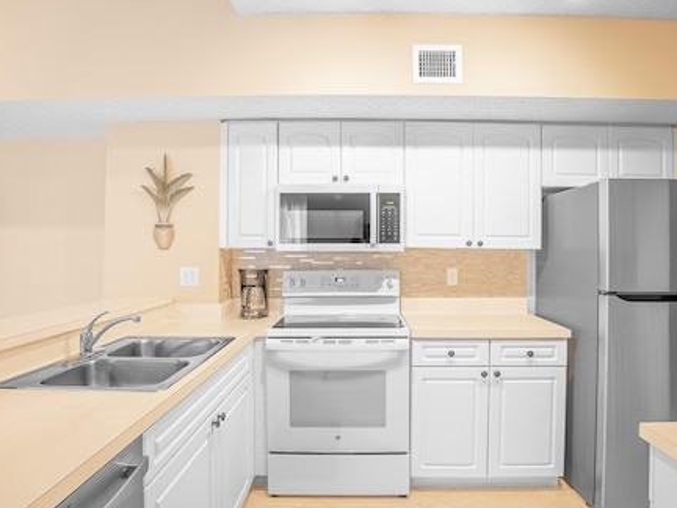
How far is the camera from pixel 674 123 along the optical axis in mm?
2951

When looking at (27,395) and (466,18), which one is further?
(466,18)

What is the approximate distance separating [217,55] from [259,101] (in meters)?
0.32

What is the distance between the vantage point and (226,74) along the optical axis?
2.54m

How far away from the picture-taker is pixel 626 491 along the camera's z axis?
2367mm

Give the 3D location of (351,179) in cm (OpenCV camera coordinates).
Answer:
(8, -47, 293)

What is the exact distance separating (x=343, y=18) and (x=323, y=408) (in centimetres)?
213

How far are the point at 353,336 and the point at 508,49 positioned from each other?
1787 mm

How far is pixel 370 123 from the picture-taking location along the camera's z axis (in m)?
2.93

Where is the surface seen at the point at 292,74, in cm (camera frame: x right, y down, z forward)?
(-25, -98, 253)

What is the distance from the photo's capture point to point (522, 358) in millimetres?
2638

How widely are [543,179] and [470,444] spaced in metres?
1.65

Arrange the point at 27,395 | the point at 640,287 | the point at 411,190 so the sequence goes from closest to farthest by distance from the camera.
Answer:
the point at 27,395 → the point at 640,287 → the point at 411,190

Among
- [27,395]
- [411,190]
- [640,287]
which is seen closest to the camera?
[27,395]

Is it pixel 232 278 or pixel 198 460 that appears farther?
pixel 232 278

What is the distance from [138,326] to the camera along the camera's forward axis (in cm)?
254

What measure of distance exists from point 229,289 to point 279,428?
1.05 meters

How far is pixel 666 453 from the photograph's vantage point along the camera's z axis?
1.15 meters

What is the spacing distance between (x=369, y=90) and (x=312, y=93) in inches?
12.0

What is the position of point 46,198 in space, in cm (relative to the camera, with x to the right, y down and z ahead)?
(-233, -45, 377)

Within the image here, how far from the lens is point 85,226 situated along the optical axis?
3.75 m

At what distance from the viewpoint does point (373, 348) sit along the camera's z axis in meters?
2.57

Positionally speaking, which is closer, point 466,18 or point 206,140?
point 466,18
